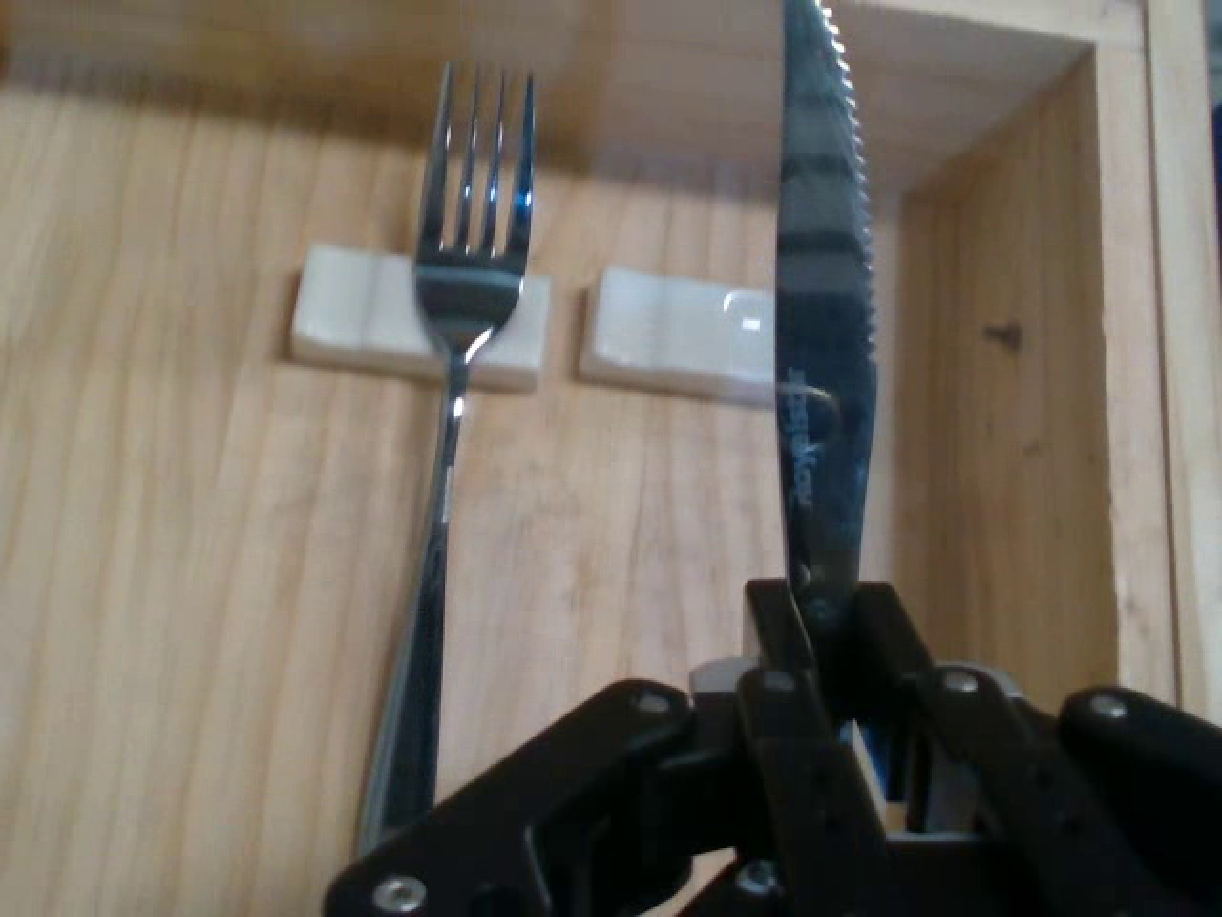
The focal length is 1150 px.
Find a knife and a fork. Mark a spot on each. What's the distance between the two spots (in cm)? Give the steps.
Knife: pixel (825, 249), depth ~ 17.8 cm
Fork: pixel (468, 277), depth ~ 33.6 cm
Difference in the image plane ~ 7.7 cm
Depth difference = 33.6 - 17.8 = 15.8 cm
Straight-line distance = sqrt(difference in the image plane**2 + depth difference**2) = sqrt(7.7**2 + 15.8**2) = 17.6 cm
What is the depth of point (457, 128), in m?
0.350
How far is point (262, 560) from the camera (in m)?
0.327
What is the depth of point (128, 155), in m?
0.356
